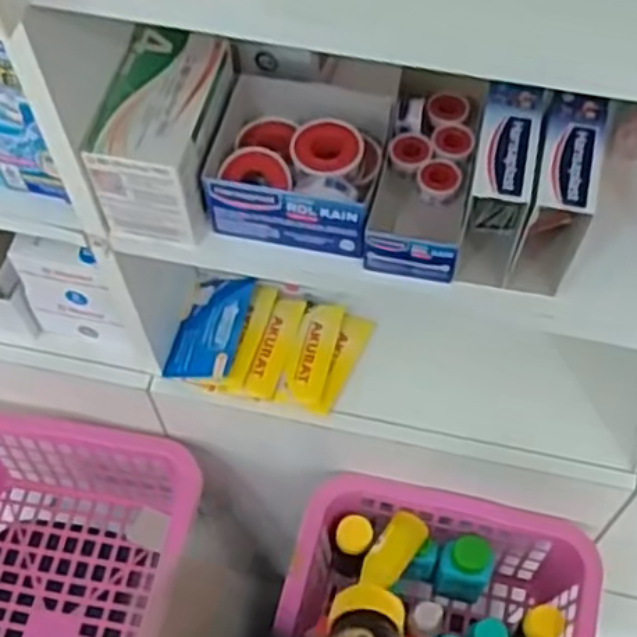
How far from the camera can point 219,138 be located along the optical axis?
668mm

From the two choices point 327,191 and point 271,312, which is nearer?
point 327,191

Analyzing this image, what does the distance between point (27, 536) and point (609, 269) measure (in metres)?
0.73

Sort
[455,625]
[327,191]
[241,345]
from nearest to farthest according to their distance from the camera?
1. [327,191]
2. [241,345]
3. [455,625]

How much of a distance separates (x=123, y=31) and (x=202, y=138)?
104 mm

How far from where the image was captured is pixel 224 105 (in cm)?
66.9

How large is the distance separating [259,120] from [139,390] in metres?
0.32

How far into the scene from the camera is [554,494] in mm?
911

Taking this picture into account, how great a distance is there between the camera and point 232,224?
0.67 m

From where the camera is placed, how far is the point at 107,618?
93.4 centimetres

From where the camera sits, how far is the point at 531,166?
58.7 cm

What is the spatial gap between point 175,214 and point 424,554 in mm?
487

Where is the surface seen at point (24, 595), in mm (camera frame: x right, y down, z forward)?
(-344, 325, 956)

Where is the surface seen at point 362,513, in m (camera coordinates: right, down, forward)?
(0.048, 0.215, 0.900)

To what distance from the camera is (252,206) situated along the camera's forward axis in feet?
2.12

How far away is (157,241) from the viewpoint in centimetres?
68.4

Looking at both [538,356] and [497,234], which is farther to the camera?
[538,356]

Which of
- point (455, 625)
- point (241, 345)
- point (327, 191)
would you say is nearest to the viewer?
point (327, 191)

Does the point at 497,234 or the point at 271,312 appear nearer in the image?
the point at 497,234

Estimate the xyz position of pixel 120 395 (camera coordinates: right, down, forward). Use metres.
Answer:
(-0.212, 0.087, 0.915)

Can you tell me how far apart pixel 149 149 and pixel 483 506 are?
0.49 metres

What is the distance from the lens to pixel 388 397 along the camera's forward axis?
3.026 feet

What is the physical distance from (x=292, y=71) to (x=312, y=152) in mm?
89
